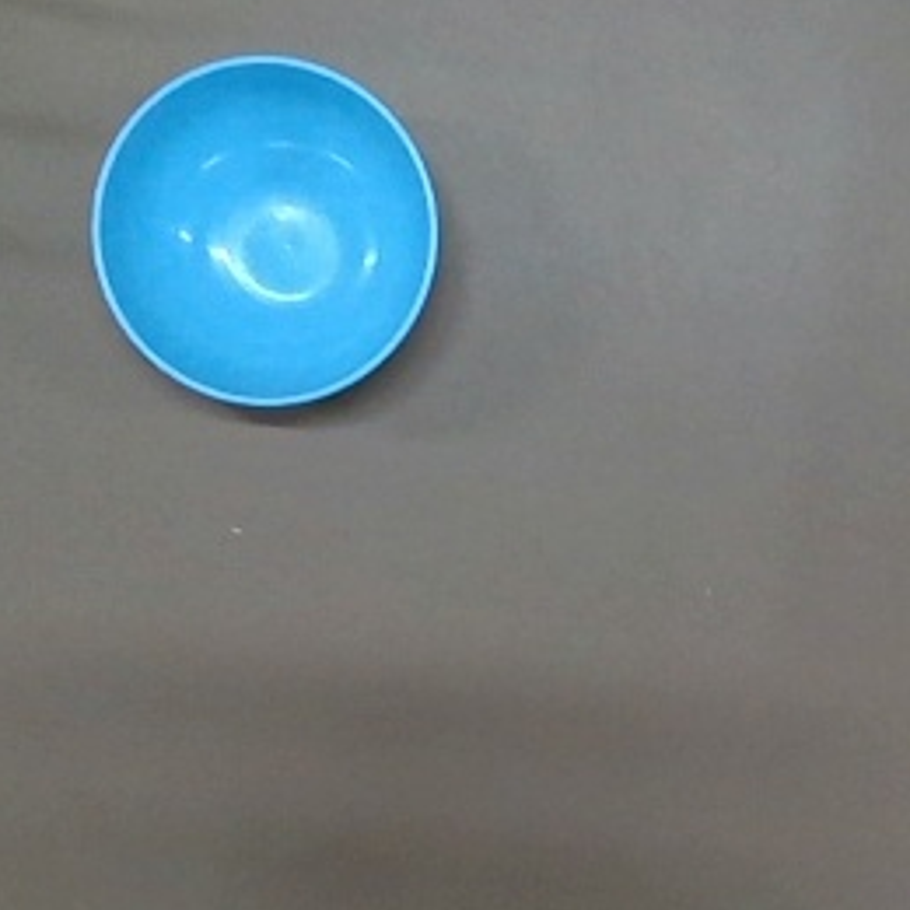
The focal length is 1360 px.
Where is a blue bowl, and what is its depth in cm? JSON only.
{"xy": [260, 201], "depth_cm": 56.5}
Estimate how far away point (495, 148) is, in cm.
57.8
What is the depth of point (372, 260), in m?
0.566
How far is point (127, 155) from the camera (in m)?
0.531
